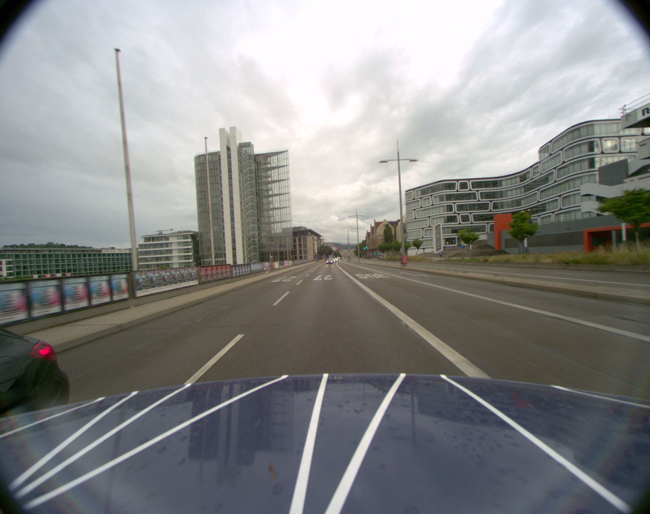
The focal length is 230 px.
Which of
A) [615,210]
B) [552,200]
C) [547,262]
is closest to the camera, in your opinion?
[615,210]

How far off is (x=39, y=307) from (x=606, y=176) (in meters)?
61.9

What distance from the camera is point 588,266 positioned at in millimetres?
17522

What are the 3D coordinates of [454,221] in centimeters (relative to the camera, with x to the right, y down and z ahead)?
(4131, -1234, 7349)

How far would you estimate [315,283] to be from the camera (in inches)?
587

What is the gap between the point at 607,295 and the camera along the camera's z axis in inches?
266

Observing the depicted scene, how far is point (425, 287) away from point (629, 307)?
18.8 feet

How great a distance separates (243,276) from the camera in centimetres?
1743

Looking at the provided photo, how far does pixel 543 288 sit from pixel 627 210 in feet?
55.2

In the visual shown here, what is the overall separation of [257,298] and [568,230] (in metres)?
53.1

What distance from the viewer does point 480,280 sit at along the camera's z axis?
12.2m

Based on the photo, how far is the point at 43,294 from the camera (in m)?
5.18

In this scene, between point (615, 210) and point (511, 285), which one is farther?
point (615, 210)

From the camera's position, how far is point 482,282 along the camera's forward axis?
1179 cm

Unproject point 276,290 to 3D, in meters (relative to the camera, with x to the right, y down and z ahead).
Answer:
(-2.67, 1.64, 12.17)

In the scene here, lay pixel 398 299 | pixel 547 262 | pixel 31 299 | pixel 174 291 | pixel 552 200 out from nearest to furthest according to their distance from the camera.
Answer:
1. pixel 31 299
2. pixel 398 299
3. pixel 174 291
4. pixel 547 262
5. pixel 552 200

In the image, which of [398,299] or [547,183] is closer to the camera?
[398,299]

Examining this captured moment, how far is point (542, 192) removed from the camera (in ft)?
201

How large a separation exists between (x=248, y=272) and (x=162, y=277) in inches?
385

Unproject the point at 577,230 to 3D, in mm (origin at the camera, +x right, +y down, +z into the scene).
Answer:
(41189, -4833, 37413)

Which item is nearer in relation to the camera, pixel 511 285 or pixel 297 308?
pixel 297 308

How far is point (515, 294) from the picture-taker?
827cm

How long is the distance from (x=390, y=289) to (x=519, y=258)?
2244 centimetres
